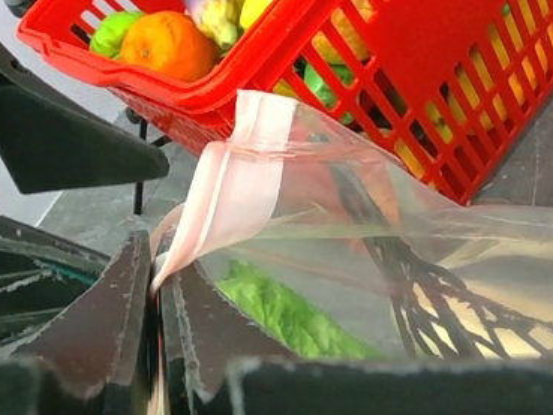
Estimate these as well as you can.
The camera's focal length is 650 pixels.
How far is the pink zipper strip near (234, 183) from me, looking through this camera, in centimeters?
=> 14.9
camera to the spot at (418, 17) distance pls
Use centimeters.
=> 35.9
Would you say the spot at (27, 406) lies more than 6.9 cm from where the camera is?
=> no
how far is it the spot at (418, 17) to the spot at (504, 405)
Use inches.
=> 13.7
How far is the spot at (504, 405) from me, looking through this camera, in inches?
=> 1.4
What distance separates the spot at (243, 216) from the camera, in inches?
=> 5.9
